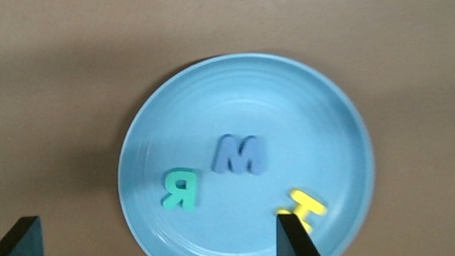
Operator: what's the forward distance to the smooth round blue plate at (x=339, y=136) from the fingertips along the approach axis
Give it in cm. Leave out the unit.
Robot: 15.1
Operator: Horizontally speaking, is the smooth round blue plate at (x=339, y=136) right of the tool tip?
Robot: yes
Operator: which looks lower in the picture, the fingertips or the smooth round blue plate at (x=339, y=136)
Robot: the fingertips
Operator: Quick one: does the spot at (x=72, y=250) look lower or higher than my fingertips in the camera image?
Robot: lower
